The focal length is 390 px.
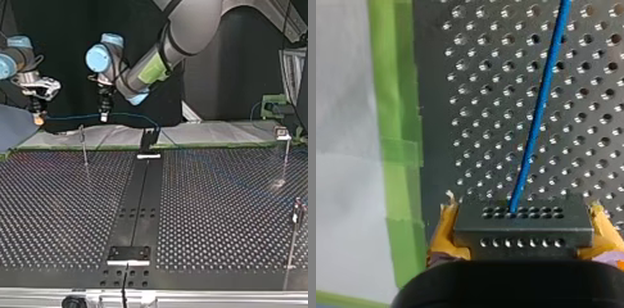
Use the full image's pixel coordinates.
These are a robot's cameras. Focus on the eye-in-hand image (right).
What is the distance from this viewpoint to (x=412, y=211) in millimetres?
408

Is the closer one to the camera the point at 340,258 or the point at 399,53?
the point at 399,53

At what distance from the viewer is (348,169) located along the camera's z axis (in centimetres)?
41.9

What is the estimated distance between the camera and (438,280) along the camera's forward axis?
0.08m

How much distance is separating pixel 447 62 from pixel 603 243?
0.25 m

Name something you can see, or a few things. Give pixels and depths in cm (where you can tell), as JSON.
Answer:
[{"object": "cable", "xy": [538, 116]}, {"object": "grey perforated connector", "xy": [523, 222], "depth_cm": 11.4}]

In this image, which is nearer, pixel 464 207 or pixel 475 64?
pixel 464 207

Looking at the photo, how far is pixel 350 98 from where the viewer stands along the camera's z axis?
1.252ft

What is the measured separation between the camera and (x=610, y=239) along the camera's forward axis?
113mm

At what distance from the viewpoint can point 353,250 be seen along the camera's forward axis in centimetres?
46.8

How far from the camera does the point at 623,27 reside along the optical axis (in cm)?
27.2

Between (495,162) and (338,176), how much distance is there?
17.8 cm

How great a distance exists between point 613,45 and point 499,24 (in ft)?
0.29

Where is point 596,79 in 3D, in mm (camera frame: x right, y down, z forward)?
(99, -59, 296)

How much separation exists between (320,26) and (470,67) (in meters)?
0.14

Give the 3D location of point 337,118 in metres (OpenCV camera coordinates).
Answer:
(-0.128, -0.034, 0.398)

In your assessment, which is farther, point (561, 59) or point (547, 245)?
point (561, 59)

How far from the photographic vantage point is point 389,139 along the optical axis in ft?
1.25
